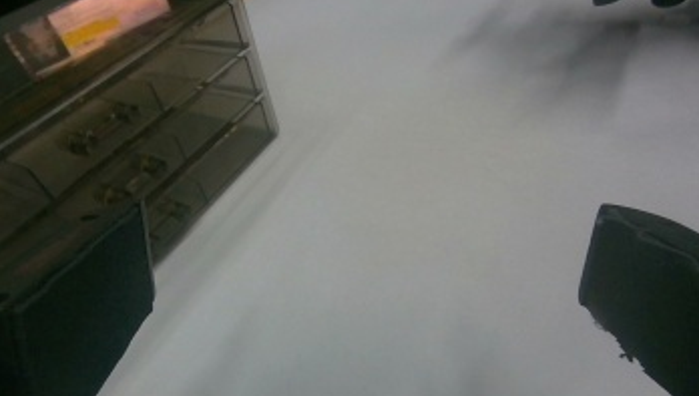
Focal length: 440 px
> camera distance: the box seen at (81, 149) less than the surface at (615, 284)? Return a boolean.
false
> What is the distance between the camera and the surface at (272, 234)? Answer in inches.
10.1 in
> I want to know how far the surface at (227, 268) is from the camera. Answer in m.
0.243 m
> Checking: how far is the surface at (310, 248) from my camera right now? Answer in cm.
24.7 cm
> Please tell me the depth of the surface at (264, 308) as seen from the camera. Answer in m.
0.223 m
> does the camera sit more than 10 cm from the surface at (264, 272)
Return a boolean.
true
